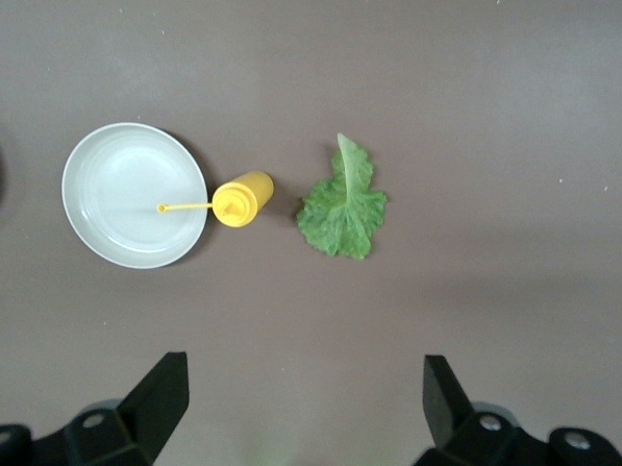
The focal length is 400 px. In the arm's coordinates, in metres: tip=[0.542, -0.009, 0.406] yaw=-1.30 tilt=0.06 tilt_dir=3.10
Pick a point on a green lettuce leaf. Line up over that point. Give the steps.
Green lettuce leaf: pixel (341, 215)
Where the gripper would land: (330, 211)
Gap right in the picture ≈ 0.014 m
Gap up in the picture ≈ -0.006 m
Picture right, in the arm's axes = (cos(yaw), sin(yaw)) = (cos(-1.30), sin(-1.30)) = (0.267, -0.964)
Picture up, in the arm's axes = (-sin(yaw), cos(yaw)) = (0.964, 0.267)
Move = gap right × picture right + gap up × picture up = 0.014 × (0.267, -0.964) + (-0.006) × (0.964, 0.267) = (-0.002, -0.015) m
Goal = tip + move = (0.542, -0.009) + (-0.002, -0.015) = (0.540, -0.024) m
Length of the move = √((-0.002)² + (-0.015)²) = 0.015 m
Lined up before the move (within 0.02 m)? 0.015 < 0.02, so yes
